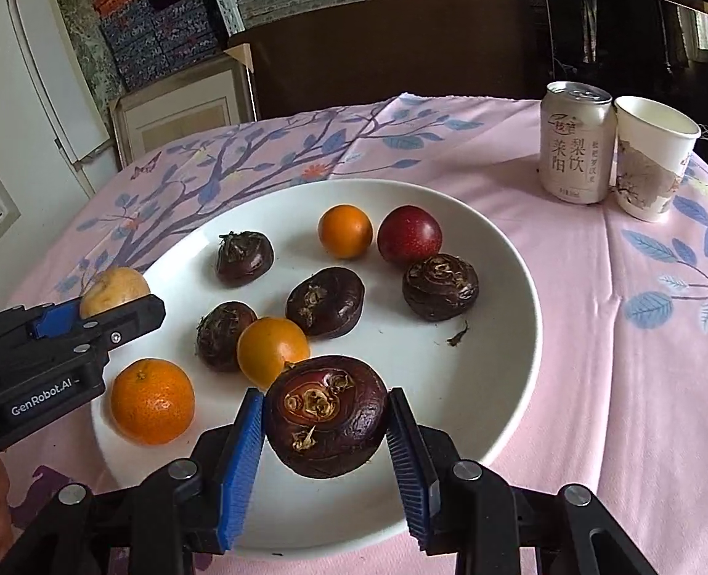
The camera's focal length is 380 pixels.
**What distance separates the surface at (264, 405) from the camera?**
around 112 mm

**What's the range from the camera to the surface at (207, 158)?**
around 473 mm

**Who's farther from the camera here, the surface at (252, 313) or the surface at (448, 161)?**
the surface at (448, 161)

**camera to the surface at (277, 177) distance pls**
around 390 mm

